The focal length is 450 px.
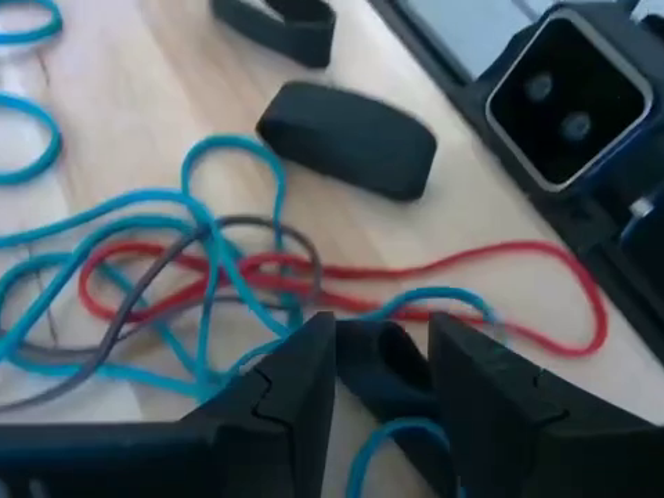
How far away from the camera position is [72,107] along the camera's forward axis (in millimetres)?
139

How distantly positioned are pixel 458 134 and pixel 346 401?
4.33 inches

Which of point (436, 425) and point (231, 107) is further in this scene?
point (231, 107)

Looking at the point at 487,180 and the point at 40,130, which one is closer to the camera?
the point at 40,130

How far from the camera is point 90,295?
0.112 metres

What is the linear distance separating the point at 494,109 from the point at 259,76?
8.5 cm

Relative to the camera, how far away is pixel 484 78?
18.5 centimetres

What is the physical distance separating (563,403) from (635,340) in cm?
10.2

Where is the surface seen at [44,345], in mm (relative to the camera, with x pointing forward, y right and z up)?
(104, -66, -22)

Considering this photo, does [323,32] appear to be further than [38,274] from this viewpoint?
Yes

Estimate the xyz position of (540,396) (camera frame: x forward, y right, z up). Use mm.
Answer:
(64, 30, -22)

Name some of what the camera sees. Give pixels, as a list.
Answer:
- dark band (376, 370)

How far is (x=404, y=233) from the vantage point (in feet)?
0.467

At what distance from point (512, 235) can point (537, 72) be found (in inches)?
2.09

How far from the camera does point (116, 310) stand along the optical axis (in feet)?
0.365

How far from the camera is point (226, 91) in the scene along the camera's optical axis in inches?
6.14

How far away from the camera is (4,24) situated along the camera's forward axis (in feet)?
0.491

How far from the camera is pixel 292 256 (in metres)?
0.126
